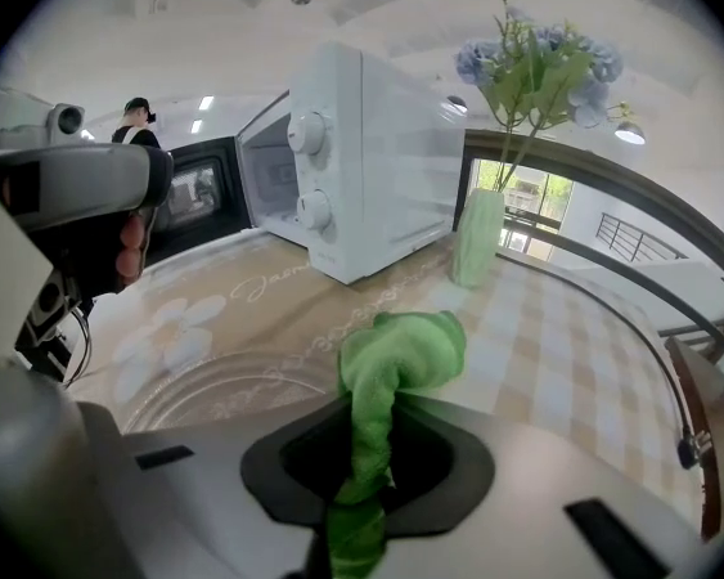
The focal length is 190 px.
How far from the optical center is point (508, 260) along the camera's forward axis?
322 millimetres

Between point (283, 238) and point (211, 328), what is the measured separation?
0.294 meters

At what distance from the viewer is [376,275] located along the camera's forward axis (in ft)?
0.894

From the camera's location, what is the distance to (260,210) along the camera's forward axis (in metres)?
0.467

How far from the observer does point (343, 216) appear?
18.2cm

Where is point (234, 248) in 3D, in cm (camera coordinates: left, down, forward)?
(29.1, -9.4, 39.8)

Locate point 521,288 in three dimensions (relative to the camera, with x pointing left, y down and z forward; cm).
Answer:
(-23.9, -0.3, 24.1)

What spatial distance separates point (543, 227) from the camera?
394 mm

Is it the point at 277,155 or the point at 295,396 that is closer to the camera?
the point at 295,396

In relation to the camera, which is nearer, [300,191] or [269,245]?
[300,191]

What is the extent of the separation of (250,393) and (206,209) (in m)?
0.480

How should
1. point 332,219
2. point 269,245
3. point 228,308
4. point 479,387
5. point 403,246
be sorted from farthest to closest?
point 269,245 → point 403,246 → point 228,308 → point 332,219 → point 479,387

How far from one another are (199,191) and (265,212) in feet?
0.571

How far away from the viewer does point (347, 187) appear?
0.169m

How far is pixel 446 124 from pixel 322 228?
0.257m

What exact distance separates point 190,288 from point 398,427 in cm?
36.1

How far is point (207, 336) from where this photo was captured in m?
0.180

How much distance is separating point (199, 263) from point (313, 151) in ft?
1.185

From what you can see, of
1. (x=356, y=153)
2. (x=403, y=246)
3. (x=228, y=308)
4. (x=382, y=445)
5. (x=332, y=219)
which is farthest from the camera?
(x=403, y=246)

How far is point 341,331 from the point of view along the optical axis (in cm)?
18.7

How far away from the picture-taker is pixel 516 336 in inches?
6.63

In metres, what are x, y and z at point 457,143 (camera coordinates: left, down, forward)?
(-0.163, -0.257, 0.272)

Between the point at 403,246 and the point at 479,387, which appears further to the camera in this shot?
the point at 403,246
